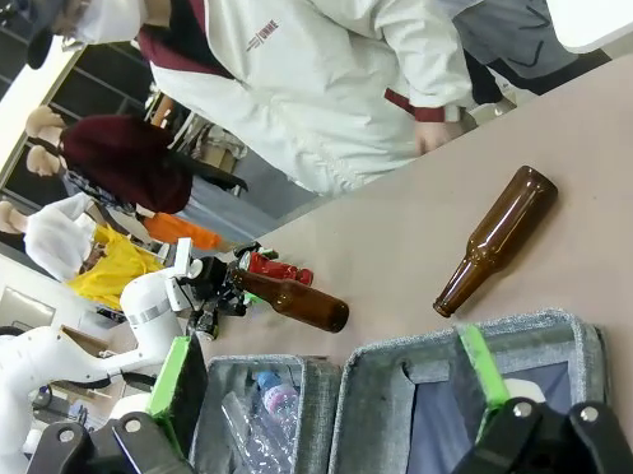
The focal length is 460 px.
Question: Which one is closer to the lens, point x=447, y=416 or point x=113, y=28, in this image?
Answer: Point x=447, y=416.

Question: Need depth of point x=162, y=298 from the camera. A rough figure will do.
Answer: 85 cm.

Question: Give the depth of point x=417, y=338 relative to the camera. A rough figure will do.
Answer: 46 cm.

Question: How far does point x=243, y=0 lie from the point of view of this shot? A rough figure will do.
Answer: 65 cm.

